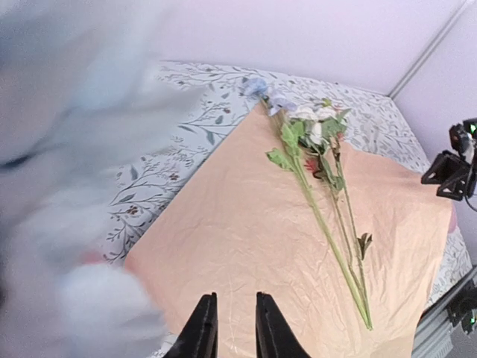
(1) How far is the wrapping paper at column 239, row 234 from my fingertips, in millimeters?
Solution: Distance is 294 millimeters.
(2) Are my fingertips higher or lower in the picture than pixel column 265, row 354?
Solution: The fingertips are higher in the picture.
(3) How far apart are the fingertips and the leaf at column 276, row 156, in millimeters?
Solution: It's 418 millimeters.
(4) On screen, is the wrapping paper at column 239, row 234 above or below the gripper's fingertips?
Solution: The wrapping paper at column 239, row 234 appears above the gripper's fingertips in the picture.
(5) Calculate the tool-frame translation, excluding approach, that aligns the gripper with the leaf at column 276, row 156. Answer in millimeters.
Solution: Move the gripper 76 millimeters right and 91 millimeters down.
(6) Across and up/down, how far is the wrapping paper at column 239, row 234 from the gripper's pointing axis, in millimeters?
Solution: You'd move 4 millimeters right and 160 millimeters down.
